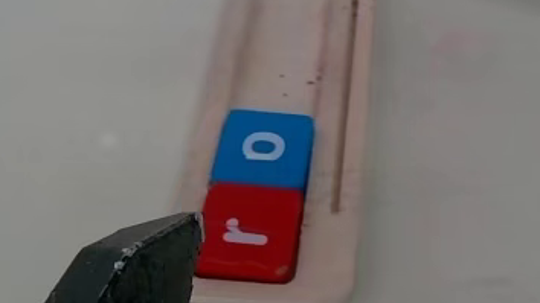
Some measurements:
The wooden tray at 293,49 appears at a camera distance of 8.9in.
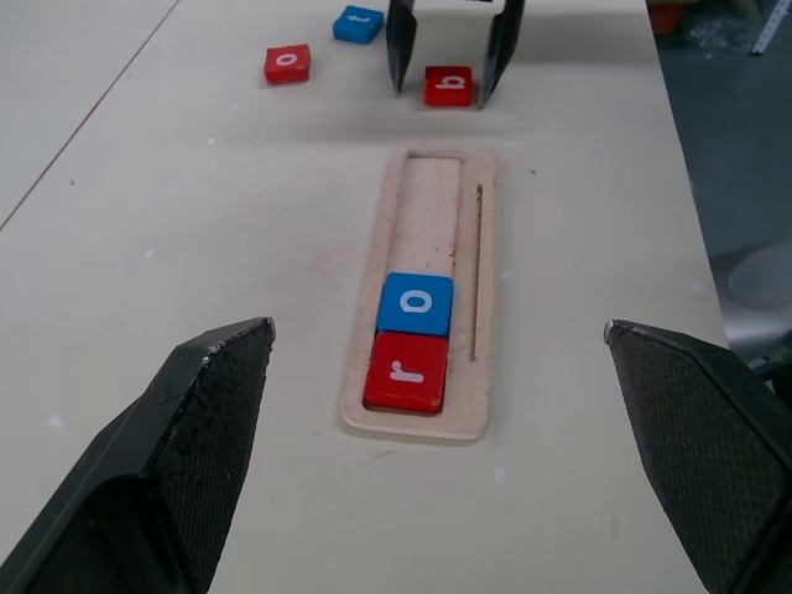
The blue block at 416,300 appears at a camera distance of 8.5in.
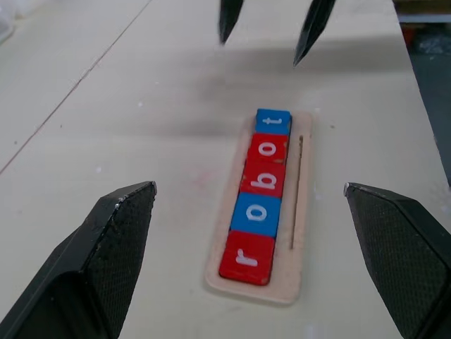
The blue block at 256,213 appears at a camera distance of 7.6in.
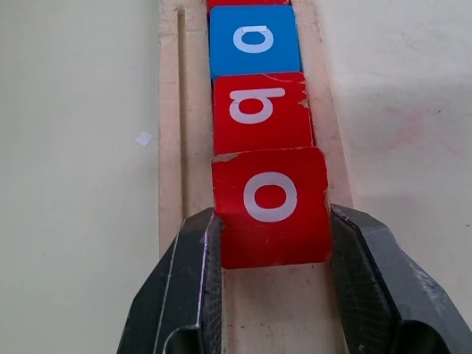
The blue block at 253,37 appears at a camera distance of 4.9in.
